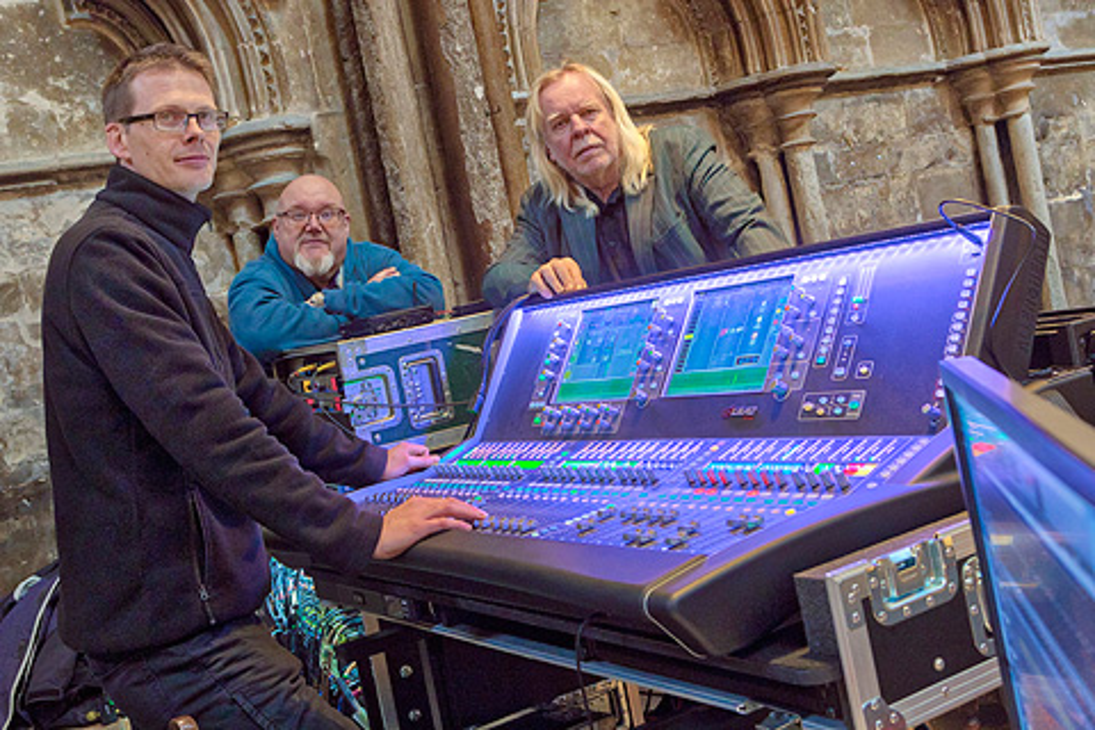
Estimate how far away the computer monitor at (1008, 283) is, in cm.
163.6
